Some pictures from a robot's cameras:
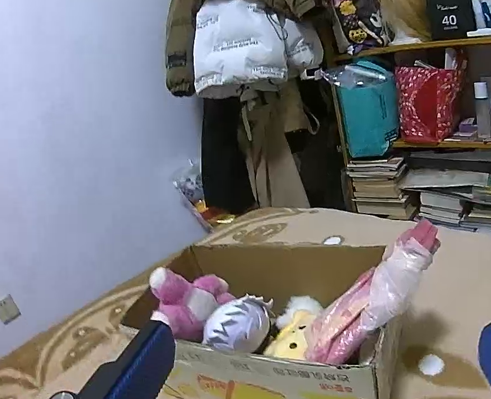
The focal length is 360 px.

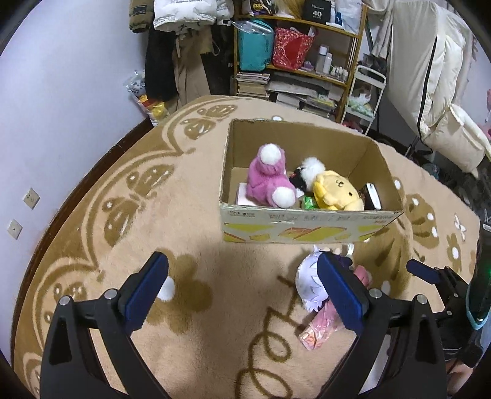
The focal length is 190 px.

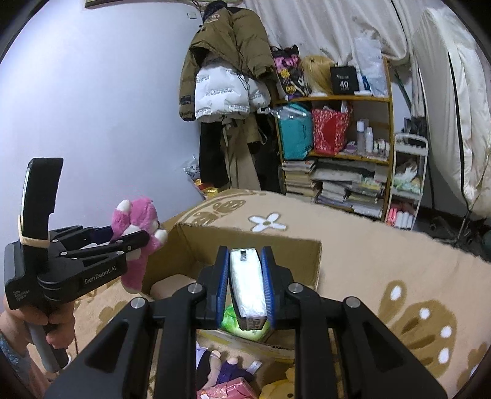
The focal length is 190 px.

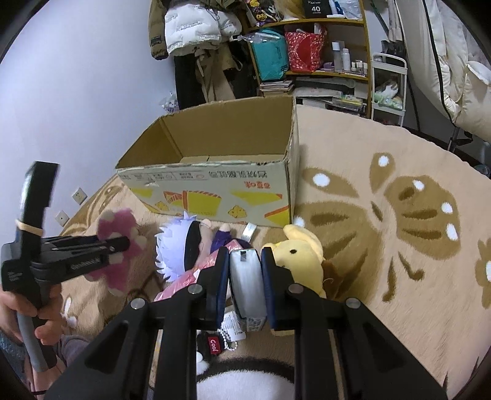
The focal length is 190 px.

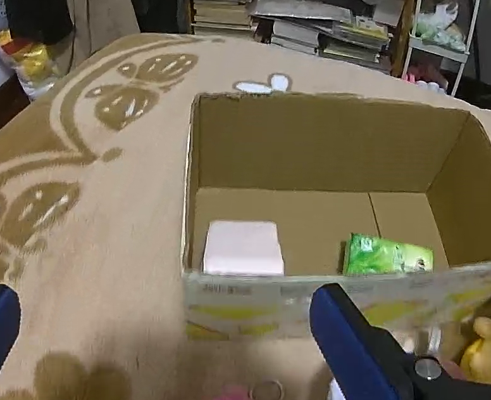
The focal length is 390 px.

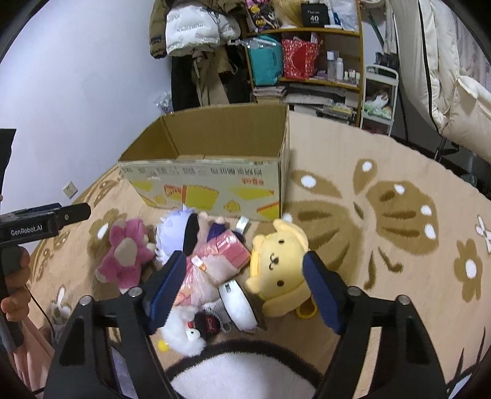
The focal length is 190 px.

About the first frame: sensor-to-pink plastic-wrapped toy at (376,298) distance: 9 inches
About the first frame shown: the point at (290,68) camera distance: 44 inches
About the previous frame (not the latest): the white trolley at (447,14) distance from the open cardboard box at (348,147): 38 inches
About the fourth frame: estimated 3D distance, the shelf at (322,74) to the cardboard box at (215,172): 40 inches
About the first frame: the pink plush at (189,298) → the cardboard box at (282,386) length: 5 inches
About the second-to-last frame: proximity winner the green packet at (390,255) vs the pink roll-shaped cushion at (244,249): the pink roll-shaped cushion
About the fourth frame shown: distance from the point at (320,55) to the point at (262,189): 42 inches
